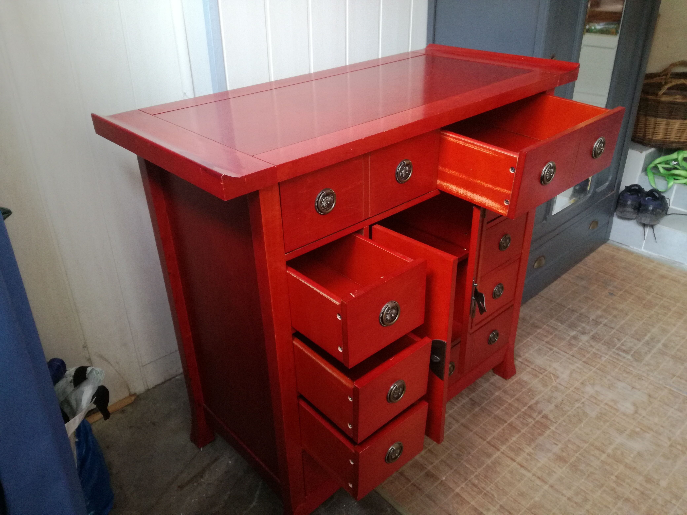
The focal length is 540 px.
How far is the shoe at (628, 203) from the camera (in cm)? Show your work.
Edge pixels: (634, 183), (623, 218)
Actual size across the line of sight ≈ 18.2 cm
Apparent size = √((634 − 623)² + (218 − 183)²) = 37 px
Depth = focal length × actual size / apparent size = 540 × 18.2 / 37 = 265.6 cm
